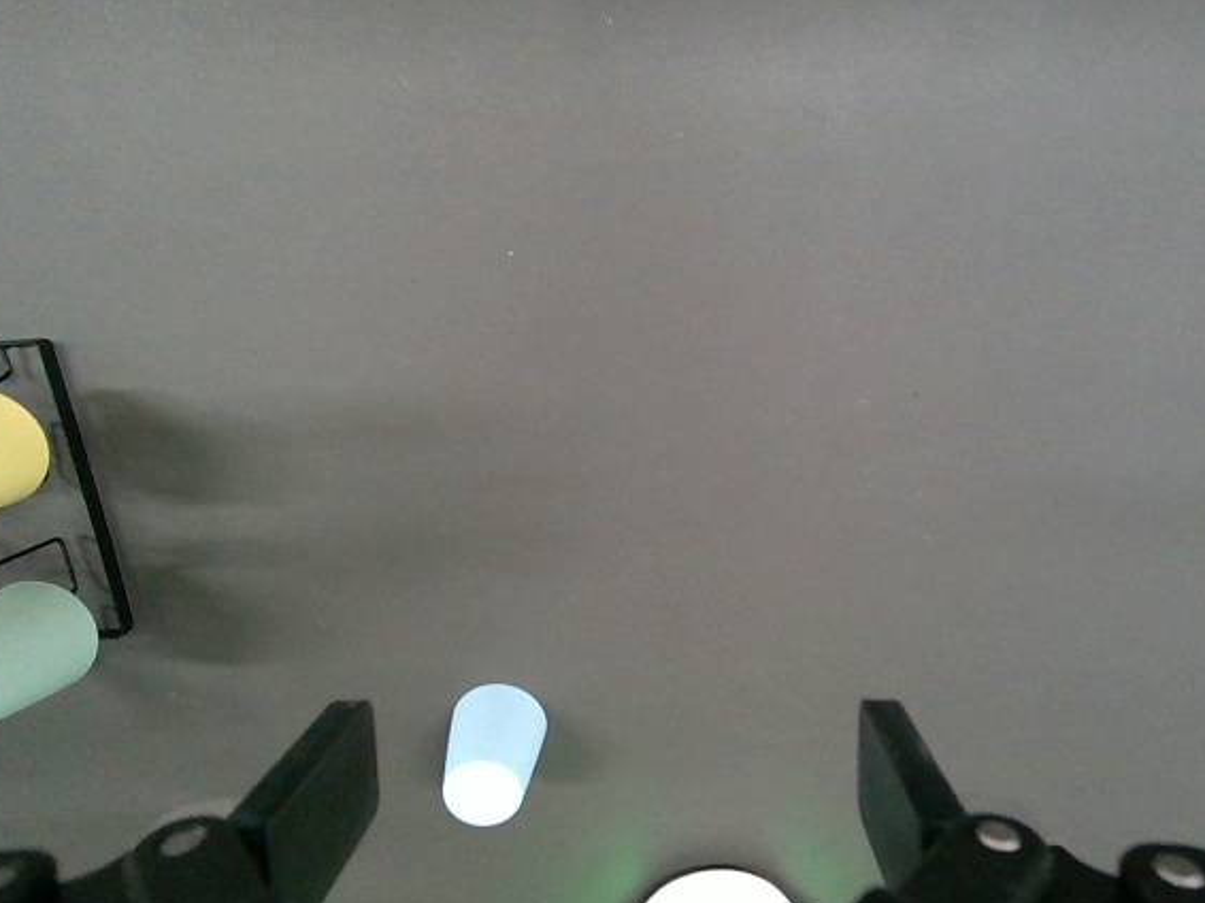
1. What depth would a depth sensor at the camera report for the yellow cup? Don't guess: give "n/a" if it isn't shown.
Roughly 48.9 cm
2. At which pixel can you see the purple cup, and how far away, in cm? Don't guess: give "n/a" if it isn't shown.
n/a
